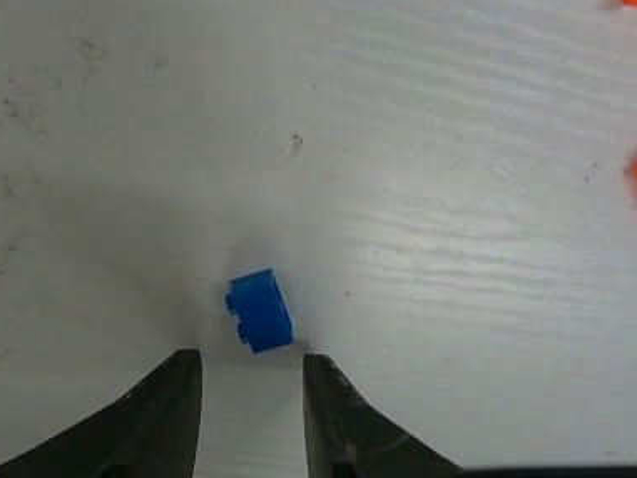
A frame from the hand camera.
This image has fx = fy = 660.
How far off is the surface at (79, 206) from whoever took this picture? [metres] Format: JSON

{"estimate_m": 0.135}

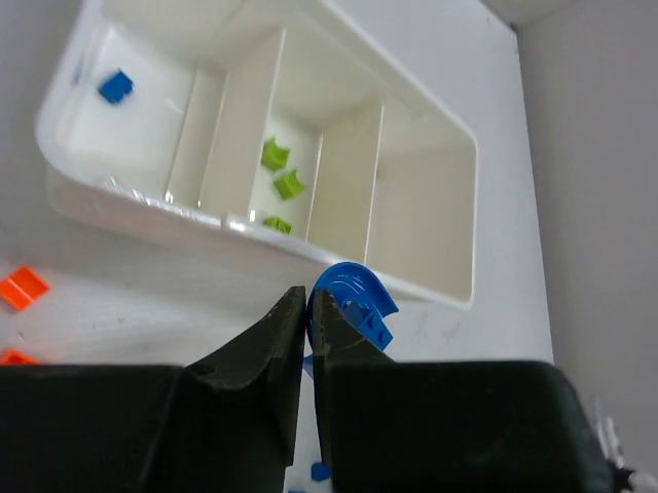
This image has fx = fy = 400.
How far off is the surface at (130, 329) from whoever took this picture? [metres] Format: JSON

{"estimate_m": 0.218}

